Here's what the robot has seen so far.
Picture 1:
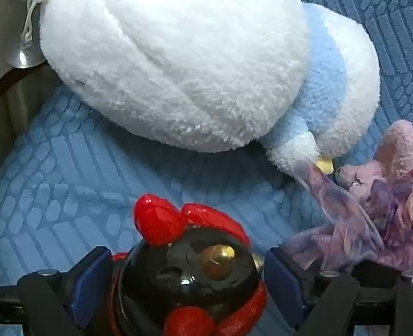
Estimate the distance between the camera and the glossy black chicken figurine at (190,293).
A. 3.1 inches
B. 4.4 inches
B
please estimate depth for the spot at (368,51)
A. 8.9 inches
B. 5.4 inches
A
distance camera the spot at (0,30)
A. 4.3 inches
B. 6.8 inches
B
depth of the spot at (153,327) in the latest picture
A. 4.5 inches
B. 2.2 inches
A
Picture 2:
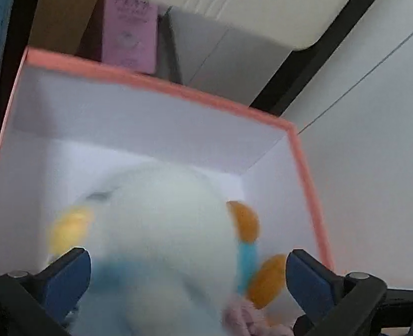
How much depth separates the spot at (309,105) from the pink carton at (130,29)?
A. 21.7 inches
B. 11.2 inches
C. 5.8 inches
B
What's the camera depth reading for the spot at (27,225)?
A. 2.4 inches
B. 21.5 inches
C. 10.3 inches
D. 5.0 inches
C
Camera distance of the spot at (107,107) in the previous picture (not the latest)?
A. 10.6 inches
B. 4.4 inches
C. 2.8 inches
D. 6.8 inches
D
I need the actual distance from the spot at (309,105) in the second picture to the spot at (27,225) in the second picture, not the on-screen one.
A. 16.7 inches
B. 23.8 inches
A
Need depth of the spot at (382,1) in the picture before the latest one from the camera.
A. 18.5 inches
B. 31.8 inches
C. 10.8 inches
C
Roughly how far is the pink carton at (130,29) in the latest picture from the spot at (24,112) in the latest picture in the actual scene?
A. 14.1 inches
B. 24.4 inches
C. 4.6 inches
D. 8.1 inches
B
